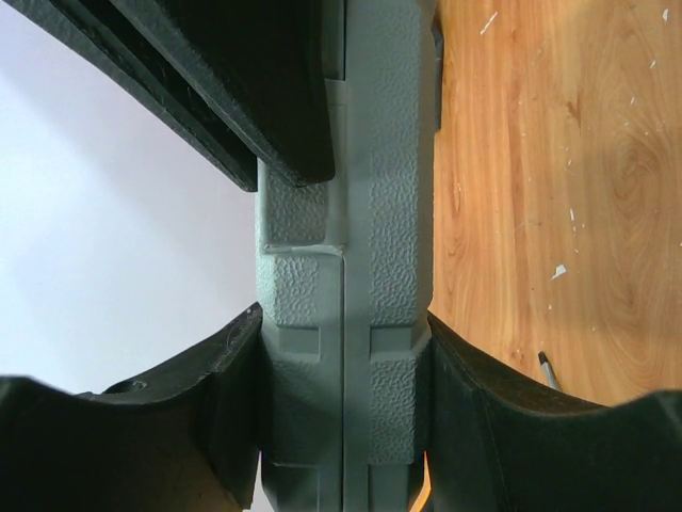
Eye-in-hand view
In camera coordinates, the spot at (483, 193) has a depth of 39.4 centimetres.
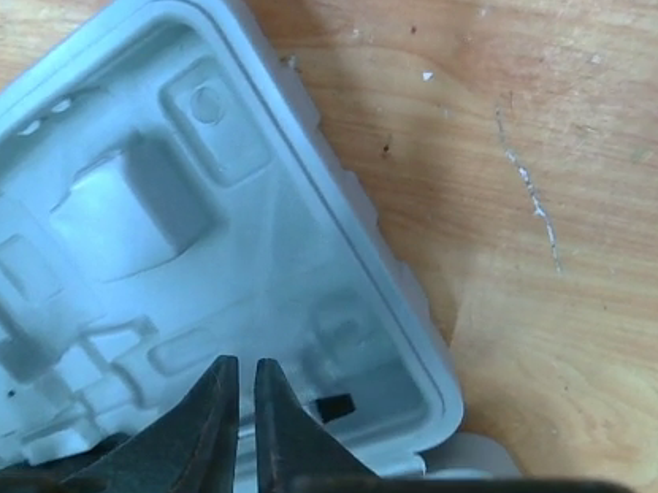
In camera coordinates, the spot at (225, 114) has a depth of 14.5 centimetres.
